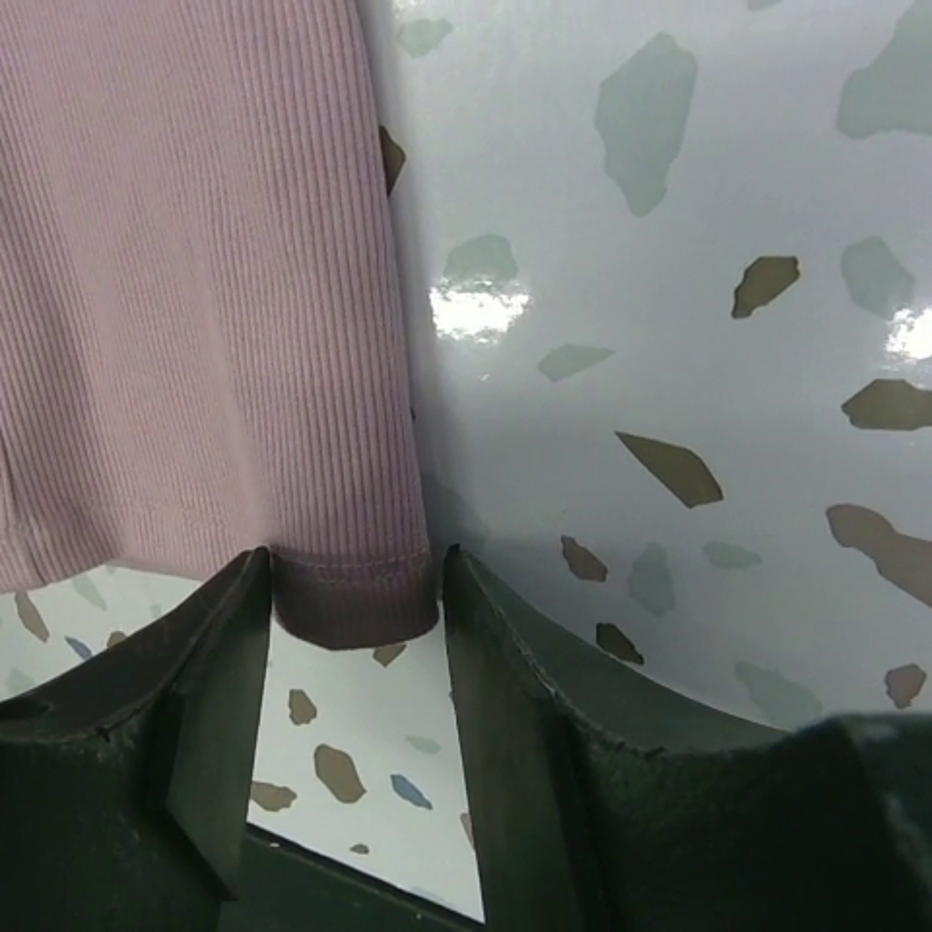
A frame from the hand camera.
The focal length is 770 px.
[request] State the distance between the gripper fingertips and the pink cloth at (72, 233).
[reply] 9.1 centimetres.
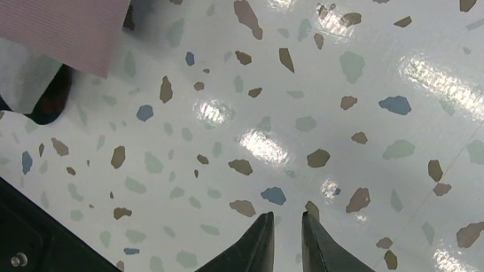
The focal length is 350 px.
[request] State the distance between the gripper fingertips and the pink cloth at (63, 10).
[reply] 16.3 centimetres.
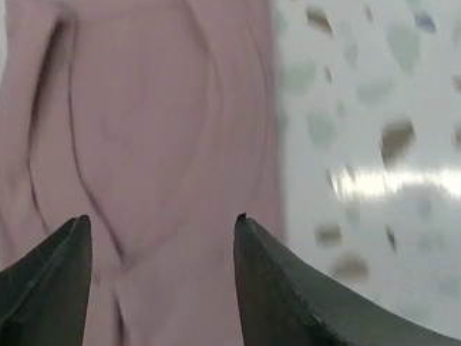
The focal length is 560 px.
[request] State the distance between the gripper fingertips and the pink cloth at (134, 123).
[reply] 20.6 centimetres.
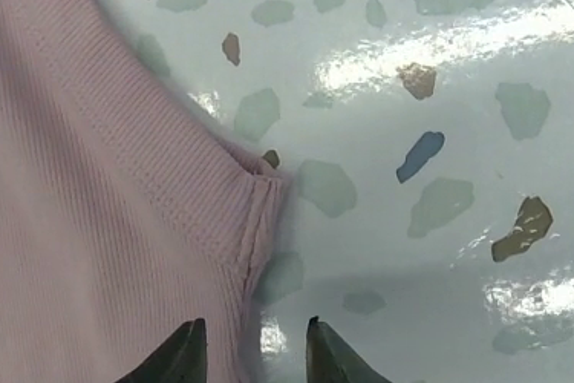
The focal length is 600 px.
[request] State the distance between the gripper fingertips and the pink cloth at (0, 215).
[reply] 10.4 centimetres.
